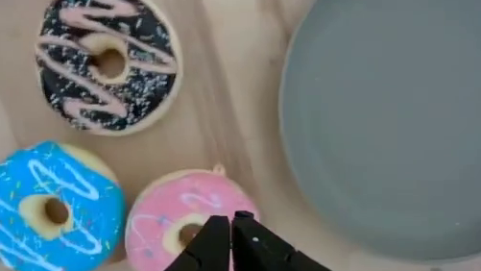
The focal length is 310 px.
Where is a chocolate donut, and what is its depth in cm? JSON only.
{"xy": [108, 106], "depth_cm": 17.0}
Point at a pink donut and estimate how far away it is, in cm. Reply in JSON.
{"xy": [192, 195], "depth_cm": 18.3}
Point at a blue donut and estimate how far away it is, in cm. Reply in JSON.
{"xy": [42, 172], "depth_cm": 17.4}
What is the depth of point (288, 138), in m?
0.20
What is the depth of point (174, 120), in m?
0.20
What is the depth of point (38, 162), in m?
0.17
